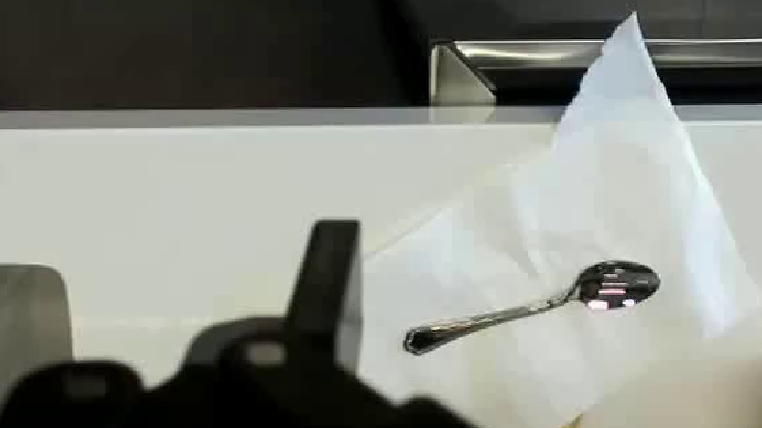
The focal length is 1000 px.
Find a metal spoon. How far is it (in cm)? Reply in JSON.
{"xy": [614, 284], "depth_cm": 65.3}
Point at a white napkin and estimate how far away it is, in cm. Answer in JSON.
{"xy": [609, 199], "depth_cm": 63.5}
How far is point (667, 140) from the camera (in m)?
0.627
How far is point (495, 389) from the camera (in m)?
0.668
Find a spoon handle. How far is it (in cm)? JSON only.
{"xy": [433, 334], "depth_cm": 65.1}
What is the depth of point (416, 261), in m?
0.634
